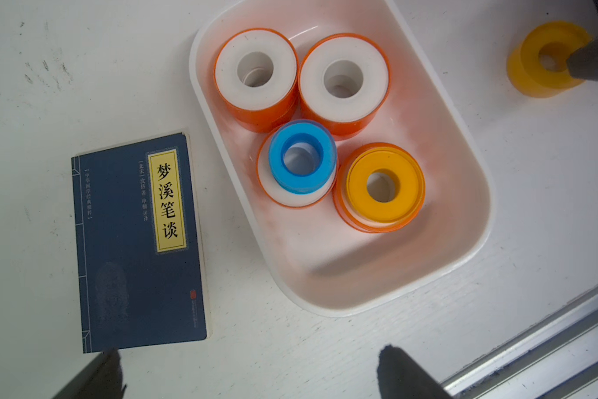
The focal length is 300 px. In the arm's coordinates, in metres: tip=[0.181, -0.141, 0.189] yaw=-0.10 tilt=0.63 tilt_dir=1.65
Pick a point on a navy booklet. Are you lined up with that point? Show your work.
Navy booklet: at (137, 246)
Going straight down, the gripper lands at: (285, 284)
Gap right in the picture ≈ -0.142 m
Gap up in the picture ≈ 0.033 m
Picture right, in the arm's axes = (cos(yaw), sin(yaw)) = (cos(-0.10), sin(-0.10)) = (0.995, -0.100)
Picture up, in the arm's axes = (-sin(yaw), cos(yaw)) = (0.100, 0.995)
Move = gap right × picture right + gap up × picture up = -0.142 × (0.995, -0.100) + 0.033 × (0.100, 0.995) = (-0.138, 0.047) m
Target = tip + move = (0.181, -0.141) + (-0.138, 0.047) = (0.043, -0.094) m
Distance to move = √((-0.138)² + 0.047²) = 0.146 m
Lined up (within 0.02 m)? 0.146 ≥ 0.02, so no
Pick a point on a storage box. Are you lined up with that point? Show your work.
Storage box: at (343, 273)
Going straight down, the gripper lands at: (285, 284)
Gap right in the picture ≈ 0.052 m
Gap up in the picture ≈ 0.010 m
Picture right, in the arm's axes = (cos(yaw), sin(yaw)) = (cos(-0.10), sin(-0.10)) = (0.995, -0.100)
Picture up, in the arm's axes = (-sin(yaw), cos(yaw)) = (0.100, 0.995)
Move = gap right × picture right + gap up × picture up = 0.052 × (0.995, -0.100) + 0.010 × (0.100, 0.995) = (0.053, 0.005) m
Target = tip + move = (0.181, -0.141) + (0.053, 0.005) = (0.234, -0.136) m
Distance to move = √(0.053² + 0.005²) = 0.053 m
Lined up (within 0.02 m)? 0.053 ≥ 0.02, so no
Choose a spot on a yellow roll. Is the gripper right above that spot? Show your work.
Yellow roll: at (383, 185)
Going straight down, the gripper lands at: (285, 284)
Gap right in the picture ≈ 0.087 m
Gap up in the picture ≈ 0.081 m
Picture right, in the arm's axes = (cos(yaw), sin(yaw)) = (cos(-0.10), sin(-0.10)) = (0.995, -0.100)
Picture up, in the arm's axes = (-sin(yaw), cos(yaw)) = (0.100, 0.995)
Move = gap right × picture right + gap up × picture up = 0.087 × (0.995, -0.100) + 0.081 × (0.100, 0.995) = (0.095, 0.072) m
Target = tip + move = (0.181, -0.141) + (0.095, 0.072) = (0.276, -0.069) m
Distance to move = √(0.095² + 0.072²) = 0.119 m
Lined up (within 0.02 m)? 0.119 ≥ 0.02, so no
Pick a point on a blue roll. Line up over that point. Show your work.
Blue roll: at (301, 157)
Going straight down, the gripper lands at: (285, 284)
Gap right in the picture ≈ 0.018 m
Gap up in the picture ≈ 0.104 m
Picture right, in the arm's axes = (cos(yaw), sin(yaw)) = (cos(-0.10), sin(-0.10)) = (0.995, -0.100)
Picture up, in the arm's axes = (-sin(yaw), cos(yaw)) = (0.100, 0.995)
Move = gap right × picture right + gap up × picture up = 0.018 × (0.995, -0.100) + 0.104 × (0.100, 0.995) = (0.028, 0.102) m
Target = tip + move = (0.181, -0.141) + (0.028, 0.102) = (0.209, -0.039) m
Distance to move = √(0.028² + 0.102²) = 0.106 m
Lined up before the move (within 0.02 m)? 0.106 ≥ 0.02, so no
